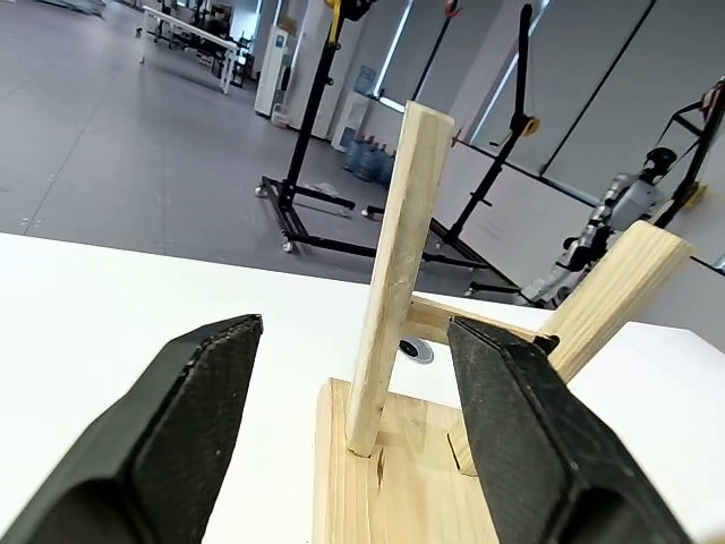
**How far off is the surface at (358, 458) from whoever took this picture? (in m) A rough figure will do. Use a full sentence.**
Relative to the camera, the surface at (358, 458) sits at a depth of 0.22 m.

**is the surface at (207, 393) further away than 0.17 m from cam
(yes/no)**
No.

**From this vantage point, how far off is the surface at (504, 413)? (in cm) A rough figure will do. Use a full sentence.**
The surface at (504, 413) sits 7 cm from the camera.

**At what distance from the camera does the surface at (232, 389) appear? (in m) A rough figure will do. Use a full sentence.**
Along the camera's viewing axis, the surface at (232, 389) is 0.08 m out.

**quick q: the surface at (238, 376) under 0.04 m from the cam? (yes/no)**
No.

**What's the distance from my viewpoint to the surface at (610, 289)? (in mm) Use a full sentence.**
In camera coordinates, the surface at (610, 289) has a depth of 172 mm.

